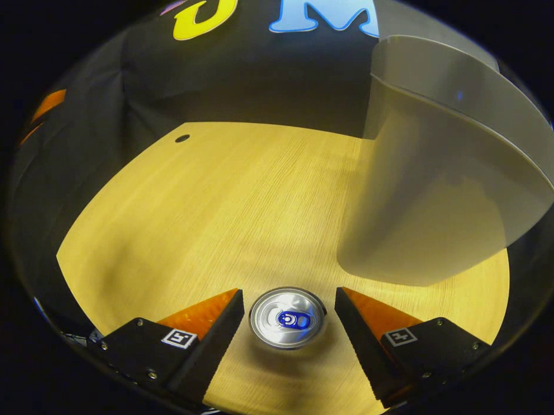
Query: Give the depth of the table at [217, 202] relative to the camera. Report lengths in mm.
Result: approximately 318 mm
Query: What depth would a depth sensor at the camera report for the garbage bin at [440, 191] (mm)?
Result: approximately 82 mm
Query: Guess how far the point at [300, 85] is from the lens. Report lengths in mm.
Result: approximately 349 mm
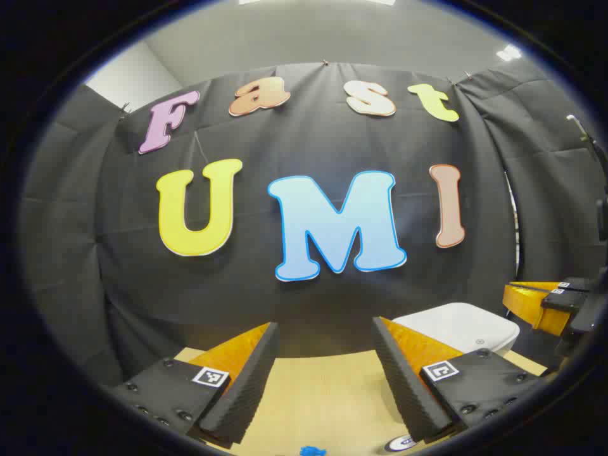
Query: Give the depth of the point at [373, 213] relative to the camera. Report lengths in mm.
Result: approximately 587 mm
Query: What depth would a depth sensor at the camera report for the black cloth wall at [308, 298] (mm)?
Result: approximately 625 mm
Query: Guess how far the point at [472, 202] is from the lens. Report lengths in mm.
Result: approximately 551 mm
